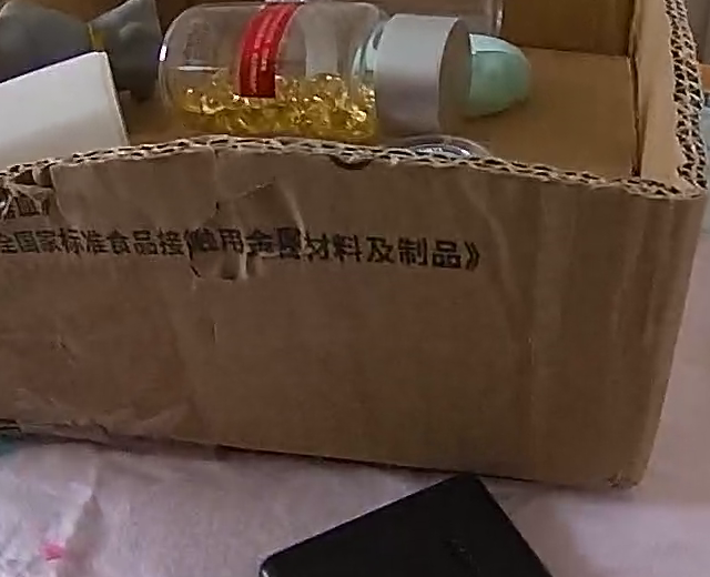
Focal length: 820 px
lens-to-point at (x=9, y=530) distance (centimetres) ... 17.5
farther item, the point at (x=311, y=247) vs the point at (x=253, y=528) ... point at (x=253, y=528)
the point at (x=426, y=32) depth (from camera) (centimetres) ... 23.0
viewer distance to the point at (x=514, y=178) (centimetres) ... 12.6
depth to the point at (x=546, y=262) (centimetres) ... 13.3
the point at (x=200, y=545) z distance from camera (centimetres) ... 16.7
